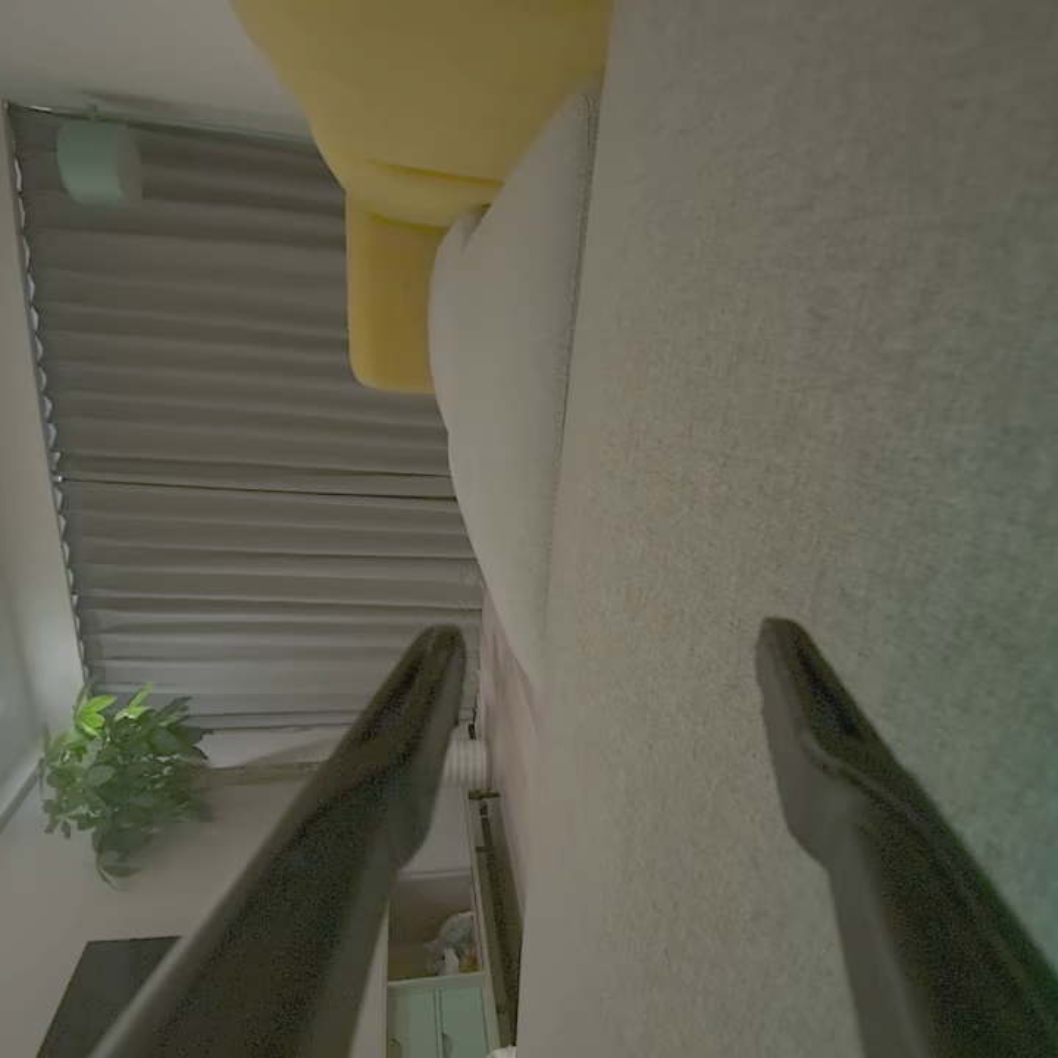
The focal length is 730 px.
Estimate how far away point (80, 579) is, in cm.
346.1
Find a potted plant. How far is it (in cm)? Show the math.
Location: (119, 773)
Endpoints: (119, 707), (128, 874)
Size in pixels = √((128 - 119)² + (874 - 707)²) = 167 px
Real size ≈ 69.9 cm
Depth = focal length × real size / size in pixels = 730 × 69.9 / 167 = 305.6 cm
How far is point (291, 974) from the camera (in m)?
0.060
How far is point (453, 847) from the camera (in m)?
2.872
